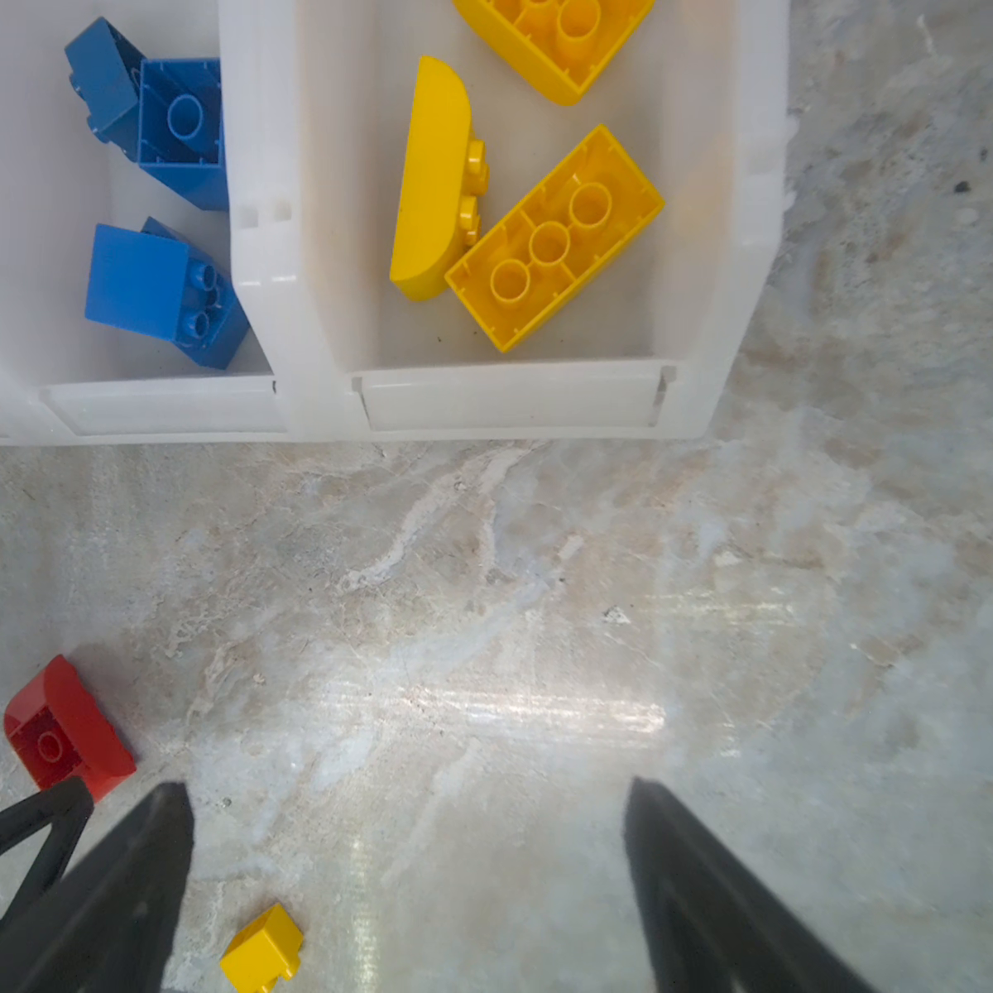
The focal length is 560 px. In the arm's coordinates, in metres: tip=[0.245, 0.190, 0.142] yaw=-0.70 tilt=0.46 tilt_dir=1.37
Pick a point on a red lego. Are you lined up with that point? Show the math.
Red lego: pixel (60, 736)
Going straight down, the gripper lands at: (501, 612)
Error right in the picture ≈ -0.196 m
Error up in the picture ≈ -0.061 m
Picture right, in the arm's axes = (cos(yaw), sin(yaw)) = (cos(-0.70), sin(-0.70)) = (0.765, -0.644)
Picture up, in the arm's axes = (-sin(yaw), cos(yaw)) = (0.644, 0.765)
Move = error right × picture right + error up × picture up = -0.196 × (0.765, -0.644) + (-0.061) × (0.644, 0.765) = (-0.189, 0.080) m
New position = tip + move = (0.245, 0.190) + (-0.189, 0.080) = (0.056, 0.270) m
Length of the move = √((-0.189)² + 0.080²) = 0.205 m
Lined up (within 0.02 m)? 0.205 ≥ 0.02, so no
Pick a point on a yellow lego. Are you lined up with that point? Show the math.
Yellow lego: pixel (436, 222)
Going straight down, the gripper lands at: (501, 612)
Error right in the picture ≈ -0.018 m
Error up in the picture ≈ 0.127 m
Picture right, in the arm's axes = (cos(yaw), sin(yaw)) = (cos(-0.70), sin(-0.70)) = (0.765, -0.644)
Picture up, in the arm's axes = (-sin(yaw), cos(yaw)) = (0.644, 0.765)
Move = error right × picture right + error up × picture up = -0.018 × (0.765, -0.644) + 0.127 × (0.644, 0.765) = (0.068, 0.109) m
New position = tip + move = (0.245, 0.190) + (0.068, 0.109) = (0.313, 0.299) m
Length of the move = √(0.068² + 0.109²) = 0.128 m
Lined up (within 0.02 m)? 0.128 ≥ 0.02, so no
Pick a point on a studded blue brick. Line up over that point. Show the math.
Studded blue brick: pixel (160, 291)
Going straight down, the gripper lands at: (501, 612)
Error right in the picture ≈ -0.117 m
Error up in the picture ≈ 0.112 m
Picture right, in the arm's axes = (cos(yaw), sin(yaw)) = (cos(-0.70), sin(-0.70)) = (0.765, -0.644)
Picture up, in the arm's axes = (-sin(yaw), cos(yaw)) = (0.644, 0.765)
Move = error right × picture right + error up × picture up = -0.117 × (0.765, -0.644) + 0.112 × (0.644, 0.765) = (-0.017, 0.161) m
New position = tip + move = (0.245, 0.190) + (-0.017, 0.161) = (0.228, 0.351) m
Length of the move = √((-0.017)² + 0.161²) = 0.162 m
Already lined up (within 0.02 m)? 0.162 ≥ 0.02, so no
